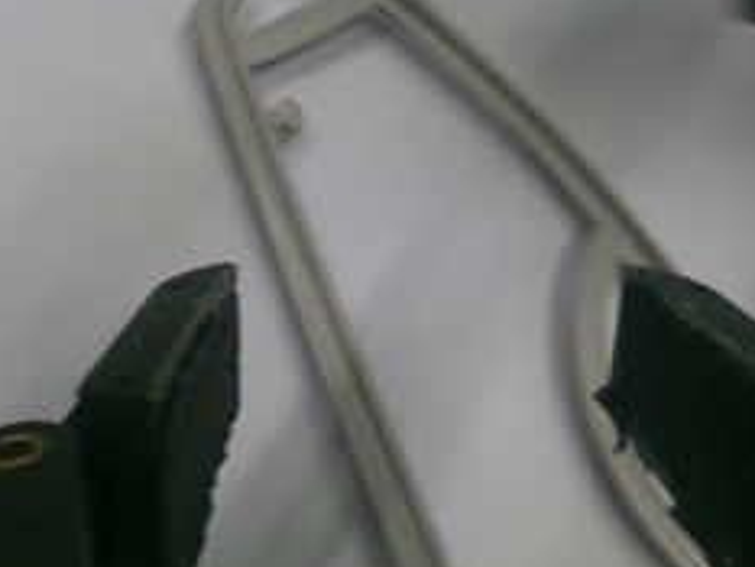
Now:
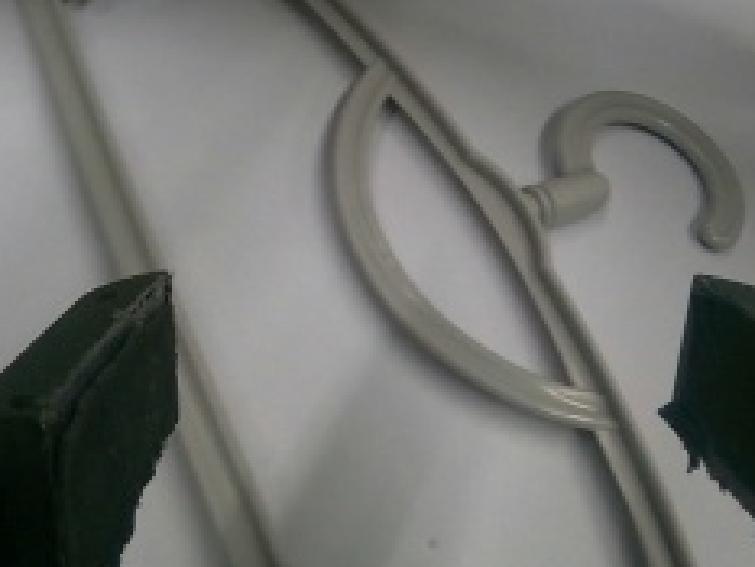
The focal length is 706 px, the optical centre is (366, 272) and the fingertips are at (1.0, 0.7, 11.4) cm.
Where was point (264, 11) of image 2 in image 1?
[477, 146]
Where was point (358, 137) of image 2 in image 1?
[592, 310]
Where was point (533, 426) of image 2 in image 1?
out of view
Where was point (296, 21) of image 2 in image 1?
[513, 159]
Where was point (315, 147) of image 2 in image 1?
[544, 320]
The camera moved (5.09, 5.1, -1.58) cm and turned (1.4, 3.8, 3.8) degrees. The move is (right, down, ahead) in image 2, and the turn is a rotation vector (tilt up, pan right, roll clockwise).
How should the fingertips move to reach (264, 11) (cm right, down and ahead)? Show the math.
In image 1: (477, 146)
Lens distortion: small
Corrected for the turn = (477, 146) rotated by (-1.4, -3.8, -3.8) degrees = (421, 159)
Disparity in x = 421 - 264 = 157 px
Pixels from centre = 421 - 366 = 55 px
Depth = (focal length · move right - pixels from centre · move ahead) / disparity = (706 · 5.09 - 55 · (-1.58)) / 157 = (3593.54 - (-86.9)) / 157 = 3680.44 / 157 = 23.4 cm
Right of the camera = (x - centre x) · depth / focal length = (264 - 366) · 23.4 / 706 = -3.4 cm
Down from the camera = (y - centre y) · depth / focal length = (11 - 272) · 23.4 / 706 = -8.7 cm
Offset = (right, down, depth) - fingertips = (-3.4, -8.7, 23.4) - (1.0, 0.7, 11.4) = (-4.4, -9.4, 12.0) cm
Between the fingers? no
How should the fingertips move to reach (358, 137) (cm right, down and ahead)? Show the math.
In image 1: (592, 310)
Lens distortion: small
Corrected for the turn = (592, 310) rotated by (-1.4, -3.8, -3.8) degrees = (544, 313)
Disparity in x = 544 - 358 = 186 px
Pixels from centre = 544 - 366 = 178 px
Depth = (focal length · move right - pixels from centre · move ahead) / disparity = (706 · 5.09 - 178 · (-1.58)) / 186 = (3593.54 - (-281.24)) / 186 = 3874.78 / 186 = 20.8 cm
Right of the camera = (x - centre x) · depth / focal length = (358 - 366) · 20.8 / 706 = -0.2 cm
Down from the camera = (y - centre y) · depth / focal length = (137 - 272) · 20.8 / 706 = -4.0 cm
Offset = (right, down, depth) - fingertips = (-0.2, -4.0, 20.8) - (1.0, 0.7, 11.4) = (-1.2, -4.7, 9.4) cm
Between the fingers? no
